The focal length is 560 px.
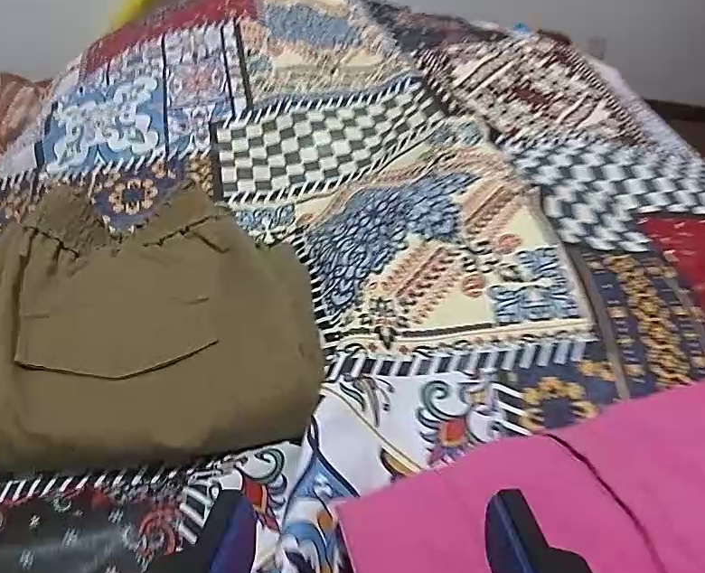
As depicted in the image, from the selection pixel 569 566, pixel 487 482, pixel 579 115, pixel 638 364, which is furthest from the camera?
pixel 579 115

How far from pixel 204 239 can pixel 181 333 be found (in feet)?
0.261

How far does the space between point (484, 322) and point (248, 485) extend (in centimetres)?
14.6

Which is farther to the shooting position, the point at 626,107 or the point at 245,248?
the point at 626,107

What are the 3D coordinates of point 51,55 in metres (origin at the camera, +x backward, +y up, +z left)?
(-1.236, 0.641, 0.795)

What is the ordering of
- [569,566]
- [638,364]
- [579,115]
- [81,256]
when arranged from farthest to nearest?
[579,115]
[81,256]
[638,364]
[569,566]

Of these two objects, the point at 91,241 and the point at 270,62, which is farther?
the point at 270,62

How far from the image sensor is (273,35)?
1.881 feet

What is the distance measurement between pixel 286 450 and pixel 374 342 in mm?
69

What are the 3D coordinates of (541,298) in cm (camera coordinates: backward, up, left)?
(-29.5, -0.5, -10.4)

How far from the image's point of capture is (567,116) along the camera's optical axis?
480 millimetres

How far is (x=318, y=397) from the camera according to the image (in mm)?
270

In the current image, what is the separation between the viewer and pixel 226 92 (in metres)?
0.522

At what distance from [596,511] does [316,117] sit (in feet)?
1.384

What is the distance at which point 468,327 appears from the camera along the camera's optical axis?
0.936ft

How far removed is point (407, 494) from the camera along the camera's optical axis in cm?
19.5

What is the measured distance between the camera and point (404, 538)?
0.591 ft

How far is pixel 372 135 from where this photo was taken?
1.634 feet

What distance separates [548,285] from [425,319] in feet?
0.247

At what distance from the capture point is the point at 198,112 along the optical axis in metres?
0.510

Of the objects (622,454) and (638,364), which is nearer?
(622,454)

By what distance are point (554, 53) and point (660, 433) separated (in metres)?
0.491

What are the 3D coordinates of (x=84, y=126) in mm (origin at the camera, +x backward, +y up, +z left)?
(-485, 164, 260)
